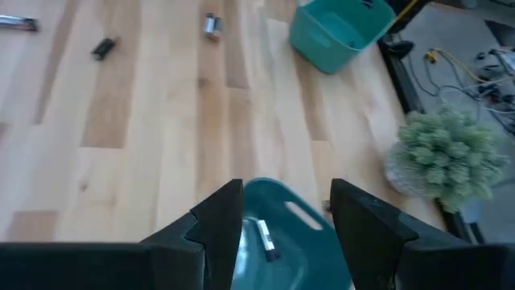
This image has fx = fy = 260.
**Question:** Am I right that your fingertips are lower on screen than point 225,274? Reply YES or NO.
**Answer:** NO

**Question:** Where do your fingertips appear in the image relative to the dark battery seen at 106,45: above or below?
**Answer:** below

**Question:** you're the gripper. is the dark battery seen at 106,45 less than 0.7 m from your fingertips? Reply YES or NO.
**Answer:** YES

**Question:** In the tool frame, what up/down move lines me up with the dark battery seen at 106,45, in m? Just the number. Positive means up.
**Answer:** +0.060

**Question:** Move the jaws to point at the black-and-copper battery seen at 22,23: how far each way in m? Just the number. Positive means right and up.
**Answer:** -0.326, +0.086

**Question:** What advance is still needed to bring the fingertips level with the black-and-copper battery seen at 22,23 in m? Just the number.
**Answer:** 0.279

